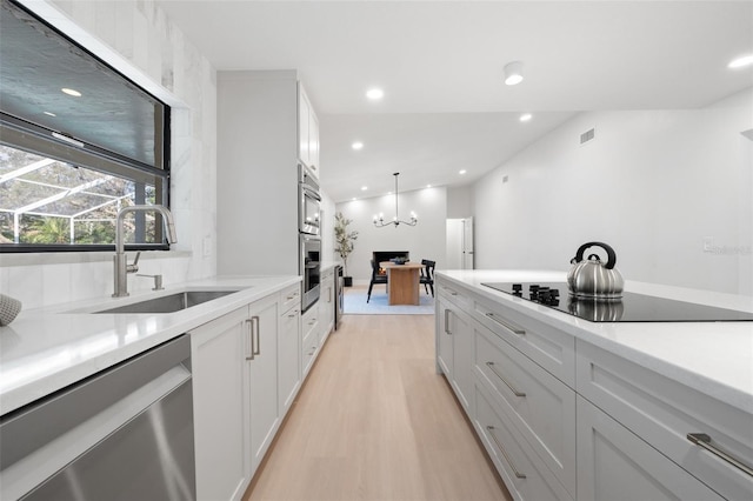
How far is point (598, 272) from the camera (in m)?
1.25
